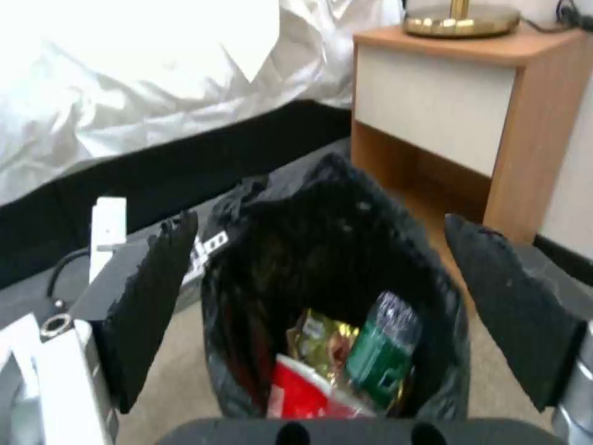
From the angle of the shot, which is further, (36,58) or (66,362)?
(36,58)

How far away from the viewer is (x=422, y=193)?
96.4 cm

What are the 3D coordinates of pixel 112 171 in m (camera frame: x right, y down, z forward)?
(-0.373, -0.079, 0.600)

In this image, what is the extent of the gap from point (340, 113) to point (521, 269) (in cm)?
84.6

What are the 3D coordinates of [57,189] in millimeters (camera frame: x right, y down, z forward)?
(-455, -49, 563)

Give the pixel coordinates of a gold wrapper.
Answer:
[317, 340]

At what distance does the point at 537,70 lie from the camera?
50.1 centimetres

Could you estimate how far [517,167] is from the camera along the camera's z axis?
583 millimetres

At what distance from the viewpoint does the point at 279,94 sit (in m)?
0.69

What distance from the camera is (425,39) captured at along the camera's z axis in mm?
619

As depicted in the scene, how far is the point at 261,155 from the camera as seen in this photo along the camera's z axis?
78.1 centimetres

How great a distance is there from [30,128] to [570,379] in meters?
0.65

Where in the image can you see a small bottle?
(383, 348)

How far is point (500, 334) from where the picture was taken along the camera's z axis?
9.2cm

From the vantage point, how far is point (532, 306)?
0.08 m

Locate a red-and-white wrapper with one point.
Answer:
[302, 392]

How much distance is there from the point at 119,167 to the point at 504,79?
72.1 cm

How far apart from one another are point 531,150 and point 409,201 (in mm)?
369

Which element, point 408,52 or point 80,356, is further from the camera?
point 408,52

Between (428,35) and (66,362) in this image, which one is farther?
(428,35)
